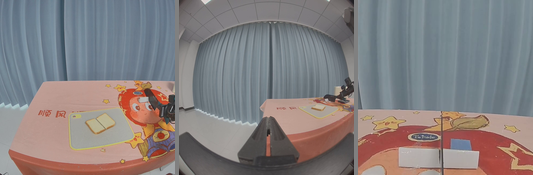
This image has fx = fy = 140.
In this image, the depth of the white rectangular block at (412,158) is roughly 174 mm.
In the depth comparison of pixel (375,165) and pixel (520,48), the closer one is pixel (375,165).
The nearer to the camera, of pixel (383,126) and pixel (453,80), is pixel (383,126).
Between pixel (475,63) and the white rectangular block at (412,158), the distance is 769 mm.
distance from pixel (383,126) to pixel (444,130) is roughly 144 mm
